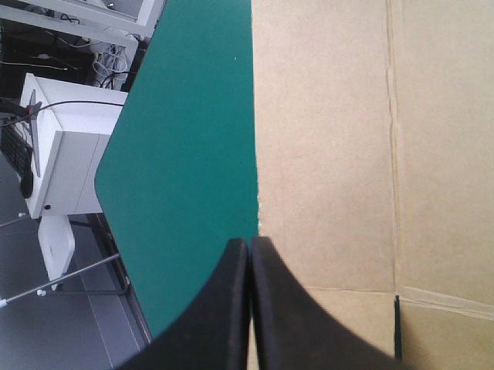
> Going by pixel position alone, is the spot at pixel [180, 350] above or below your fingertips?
below
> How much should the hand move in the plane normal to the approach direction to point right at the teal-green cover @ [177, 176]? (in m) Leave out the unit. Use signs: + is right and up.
(-0.077, -0.100)
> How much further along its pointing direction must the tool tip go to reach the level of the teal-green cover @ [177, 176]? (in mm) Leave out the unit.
317
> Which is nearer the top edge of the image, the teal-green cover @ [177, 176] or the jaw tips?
the teal-green cover @ [177, 176]
